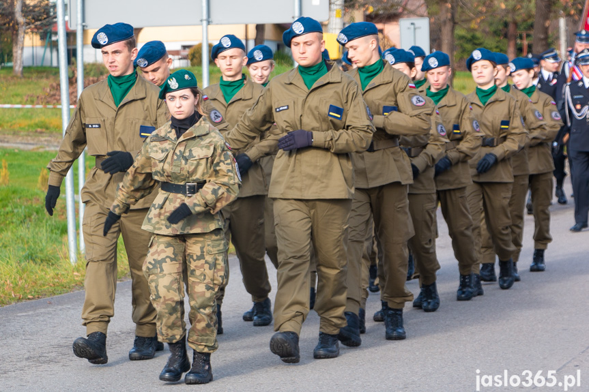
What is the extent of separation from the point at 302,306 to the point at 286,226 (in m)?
0.55

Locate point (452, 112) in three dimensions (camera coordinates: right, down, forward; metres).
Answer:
(1.42, -0.75, 15.93)

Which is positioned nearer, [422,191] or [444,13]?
[422,191]

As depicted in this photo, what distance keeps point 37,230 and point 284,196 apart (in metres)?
10.7

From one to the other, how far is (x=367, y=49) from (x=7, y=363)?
3.47m

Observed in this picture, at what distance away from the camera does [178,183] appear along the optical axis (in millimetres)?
10547

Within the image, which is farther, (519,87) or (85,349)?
(519,87)

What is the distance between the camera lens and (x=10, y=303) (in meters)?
15.6

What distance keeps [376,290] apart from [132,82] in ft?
18.4

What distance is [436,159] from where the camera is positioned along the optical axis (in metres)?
14.8

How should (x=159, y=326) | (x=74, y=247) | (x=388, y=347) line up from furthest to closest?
1. (x=74, y=247)
2. (x=388, y=347)
3. (x=159, y=326)

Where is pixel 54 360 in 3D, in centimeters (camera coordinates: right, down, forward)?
(-159, 110, 1180)

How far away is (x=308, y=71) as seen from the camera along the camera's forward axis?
38.0ft

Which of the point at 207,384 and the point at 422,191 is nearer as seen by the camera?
the point at 207,384

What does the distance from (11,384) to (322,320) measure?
7.26ft

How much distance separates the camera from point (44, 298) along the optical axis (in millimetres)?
15844

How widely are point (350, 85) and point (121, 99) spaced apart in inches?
61.0

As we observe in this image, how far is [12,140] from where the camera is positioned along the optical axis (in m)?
40.8

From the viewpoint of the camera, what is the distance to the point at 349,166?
11.7 m

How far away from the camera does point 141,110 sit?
11.8 meters

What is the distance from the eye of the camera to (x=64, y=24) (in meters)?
18.5

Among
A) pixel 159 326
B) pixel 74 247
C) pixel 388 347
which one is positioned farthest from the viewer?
pixel 74 247

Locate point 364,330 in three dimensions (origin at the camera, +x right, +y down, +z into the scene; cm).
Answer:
(53, 102, 1344)
